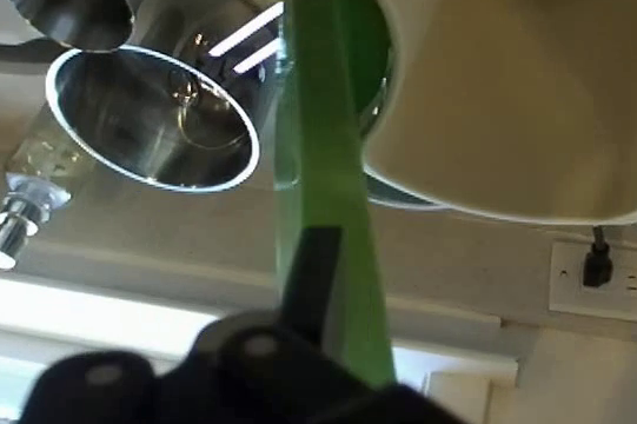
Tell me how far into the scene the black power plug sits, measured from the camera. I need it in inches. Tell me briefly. The camera is 32.2 inches from the black power plug.
